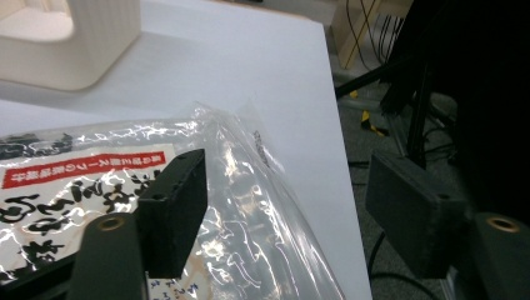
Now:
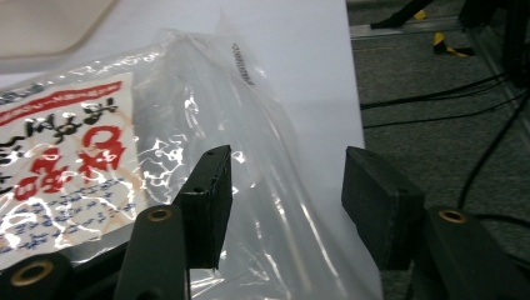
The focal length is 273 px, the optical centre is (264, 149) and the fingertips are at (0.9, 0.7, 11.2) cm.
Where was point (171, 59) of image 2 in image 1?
[208, 138]
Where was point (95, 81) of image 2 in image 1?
[137, 148]
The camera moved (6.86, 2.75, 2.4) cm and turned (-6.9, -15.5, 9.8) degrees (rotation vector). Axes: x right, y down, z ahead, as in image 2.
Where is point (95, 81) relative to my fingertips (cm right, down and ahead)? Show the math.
Same point in image 1: (137, 148)
Lens distortion: small
Without the rotation = (137, 148) rotated by (6.9, 15.5, -9.8) degrees = (217, 130)
Shift in x = 217 - 95 = 122 px
Pixels from centre = 217 - 264 = -47 px
Depth = (focal length × move right - pixels from centre × move ahead) / shift = (273 × 6.86 - (-47) × 2.4) / 122 = (1872.78 - (-112.8)) / 122 = 1985.58 / 122 = 16.3 cm
Right of the camera = (x - centre x) × depth / focal length = (95 - 264) × 16.3 / 273 = -10.1 cm
Down from the camera = (y - centre y) × depth / focal length = (81 - 149) × 16.3 / 273 = -4.1 cm
From the fingertips = (right, down, depth) - fingertips = (-10.1, -4.1, 16.3) - (0.9, 0.7, 11.2) = (-11.0, -4.8, 5.1) cm
Would the fingertips close on that exact spot? no
